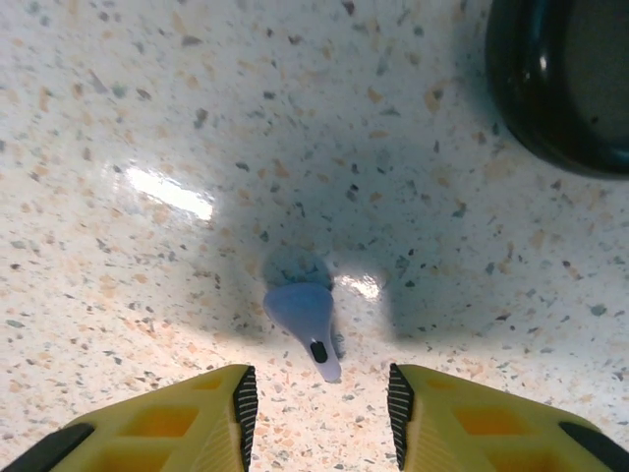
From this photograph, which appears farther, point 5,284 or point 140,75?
point 5,284

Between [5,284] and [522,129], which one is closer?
[522,129]

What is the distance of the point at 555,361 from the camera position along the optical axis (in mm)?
102

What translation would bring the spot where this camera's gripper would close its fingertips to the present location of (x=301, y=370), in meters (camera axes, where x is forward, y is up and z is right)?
(0.015, -0.002, -0.006)

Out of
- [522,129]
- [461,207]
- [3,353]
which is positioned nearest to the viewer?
[522,129]

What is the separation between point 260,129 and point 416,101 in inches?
1.24

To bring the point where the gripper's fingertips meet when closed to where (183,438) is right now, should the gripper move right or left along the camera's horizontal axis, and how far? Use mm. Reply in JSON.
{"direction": "left", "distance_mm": 22}

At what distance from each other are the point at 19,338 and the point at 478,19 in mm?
138

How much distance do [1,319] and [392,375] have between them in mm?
107

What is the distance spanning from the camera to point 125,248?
0.307 ft

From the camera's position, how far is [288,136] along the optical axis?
7.9cm

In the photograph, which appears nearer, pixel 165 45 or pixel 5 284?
pixel 165 45

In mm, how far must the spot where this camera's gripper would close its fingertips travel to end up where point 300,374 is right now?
17

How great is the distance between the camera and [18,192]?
0.09m

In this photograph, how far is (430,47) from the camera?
0.07 m

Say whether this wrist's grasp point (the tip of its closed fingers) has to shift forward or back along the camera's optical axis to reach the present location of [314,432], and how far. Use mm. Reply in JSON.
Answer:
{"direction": "forward", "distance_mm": 26}

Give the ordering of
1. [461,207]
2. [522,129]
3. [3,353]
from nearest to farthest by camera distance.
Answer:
1. [522,129]
2. [461,207]
3. [3,353]

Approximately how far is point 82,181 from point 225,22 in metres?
0.05

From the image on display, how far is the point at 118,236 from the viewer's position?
92mm

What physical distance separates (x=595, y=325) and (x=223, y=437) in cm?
9.2

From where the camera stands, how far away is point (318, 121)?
0.08 m

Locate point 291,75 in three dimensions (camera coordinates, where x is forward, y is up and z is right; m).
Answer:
(0.074, 0.032, -0.005)

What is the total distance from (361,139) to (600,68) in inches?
1.57

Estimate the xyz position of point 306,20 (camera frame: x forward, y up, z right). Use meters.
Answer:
(0.070, 0.040, -0.002)

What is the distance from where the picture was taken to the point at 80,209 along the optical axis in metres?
0.09

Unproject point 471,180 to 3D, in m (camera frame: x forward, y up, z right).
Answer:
(0.081, 0.013, 0.033)

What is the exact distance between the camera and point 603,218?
0.08m
